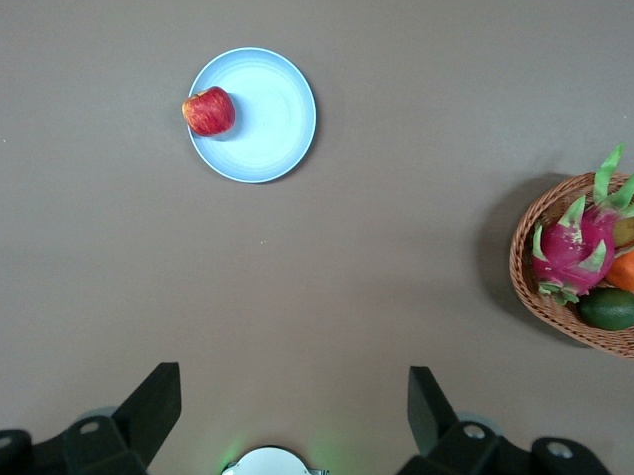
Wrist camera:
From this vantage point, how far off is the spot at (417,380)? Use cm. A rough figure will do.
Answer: Roughly 14 centimeters
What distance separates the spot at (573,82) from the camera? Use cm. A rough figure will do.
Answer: Roughly 59 centimeters
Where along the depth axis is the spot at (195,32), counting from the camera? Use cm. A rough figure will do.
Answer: Roughly 59 centimeters
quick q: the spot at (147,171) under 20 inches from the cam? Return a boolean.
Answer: False
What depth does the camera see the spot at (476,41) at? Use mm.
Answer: Roughly 584 millimeters
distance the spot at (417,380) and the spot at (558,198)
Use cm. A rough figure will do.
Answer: Roughly 54 centimeters
